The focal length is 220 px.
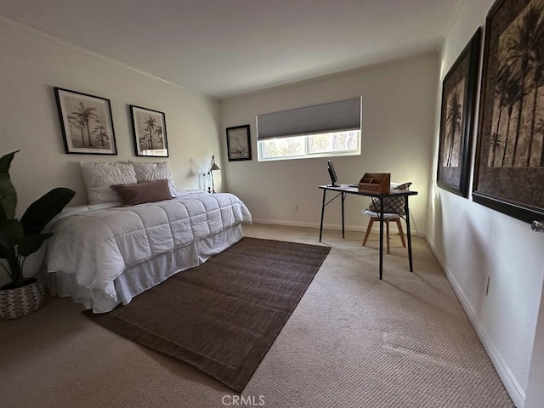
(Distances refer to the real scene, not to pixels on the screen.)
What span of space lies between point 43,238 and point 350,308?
7.85 ft

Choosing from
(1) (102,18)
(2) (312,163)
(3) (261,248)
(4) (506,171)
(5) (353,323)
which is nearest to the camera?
(4) (506,171)

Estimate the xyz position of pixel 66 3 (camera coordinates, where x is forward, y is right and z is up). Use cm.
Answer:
(171, -160, 156)

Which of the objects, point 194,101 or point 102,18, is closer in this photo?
point 102,18

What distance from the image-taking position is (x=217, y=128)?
4312 millimetres

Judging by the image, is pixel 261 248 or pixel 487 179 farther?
pixel 261 248

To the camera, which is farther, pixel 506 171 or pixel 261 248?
pixel 261 248

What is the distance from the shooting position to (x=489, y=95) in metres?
1.26

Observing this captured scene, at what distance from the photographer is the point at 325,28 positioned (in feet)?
7.13

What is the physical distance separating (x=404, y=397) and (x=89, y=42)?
3.76m

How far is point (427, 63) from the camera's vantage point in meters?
2.80

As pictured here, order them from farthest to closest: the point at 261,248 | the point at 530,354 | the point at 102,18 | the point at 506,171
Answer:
the point at 261,248 > the point at 102,18 > the point at 506,171 > the point at 530,354

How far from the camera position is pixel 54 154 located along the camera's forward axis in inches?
88.2

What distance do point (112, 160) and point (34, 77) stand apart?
37.9 inches

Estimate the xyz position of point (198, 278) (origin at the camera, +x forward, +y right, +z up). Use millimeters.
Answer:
(2168, -725, -733)

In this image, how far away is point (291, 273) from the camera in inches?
87.4

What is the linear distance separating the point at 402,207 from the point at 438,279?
783mm

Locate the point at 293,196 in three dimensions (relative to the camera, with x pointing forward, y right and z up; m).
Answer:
(3.91, 0.39, 0.13)

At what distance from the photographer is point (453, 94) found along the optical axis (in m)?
1.96

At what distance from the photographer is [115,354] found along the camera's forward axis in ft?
4.27

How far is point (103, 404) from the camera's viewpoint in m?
1.02

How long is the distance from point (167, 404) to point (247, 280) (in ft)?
3.75

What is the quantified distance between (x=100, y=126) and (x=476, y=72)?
11.7ft
